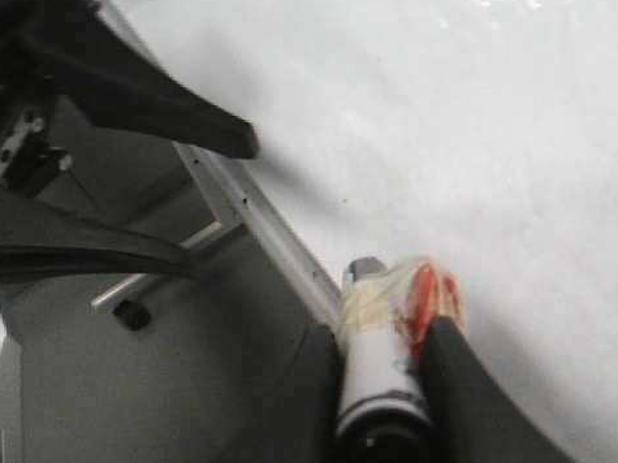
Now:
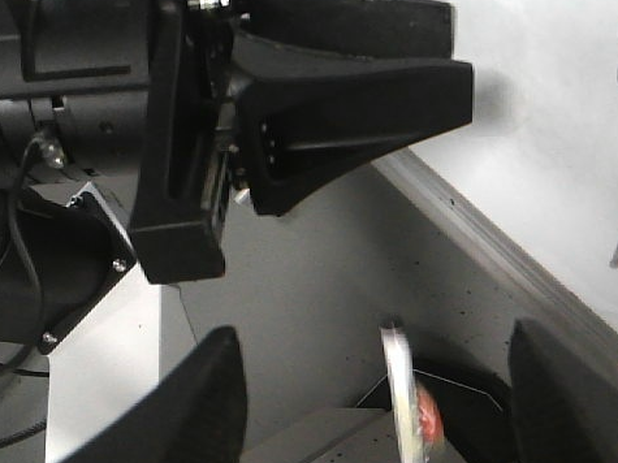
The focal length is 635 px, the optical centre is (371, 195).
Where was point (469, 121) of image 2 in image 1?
moved
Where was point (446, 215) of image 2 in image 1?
[309, 283]
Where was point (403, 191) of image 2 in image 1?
[276, 260]
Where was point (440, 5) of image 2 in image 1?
moved
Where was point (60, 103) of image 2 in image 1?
moved
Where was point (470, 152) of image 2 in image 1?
[339, 229]
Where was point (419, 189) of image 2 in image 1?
[290, 258]
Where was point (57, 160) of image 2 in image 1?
moved
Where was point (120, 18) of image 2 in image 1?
moved
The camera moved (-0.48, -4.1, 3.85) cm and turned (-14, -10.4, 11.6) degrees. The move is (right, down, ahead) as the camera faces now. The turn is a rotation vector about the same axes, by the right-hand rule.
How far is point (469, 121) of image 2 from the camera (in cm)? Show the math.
In image 1: it moved, so can't triangulate
Depth ~ 19.3 cm
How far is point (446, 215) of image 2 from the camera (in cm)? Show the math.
In image 1: (309, 283)
Lens distortion: small
Without the rotation = (309, 283) rotated by (14, 10.4, -11.6) degrees = (428, 127)
Parallax in y = 127 - 215 = -88 px
Pixels from centre = 127 - 195 = -68 px
Depth = (focal length * move down - pixels from centre * move ahead) / parallax = (635 * (-4.1) - (-68) * 3.85) / (-88) = (-2603.5 - (-261.8)) / (-88) = -2341.7 / (-88) = 26.6 cm
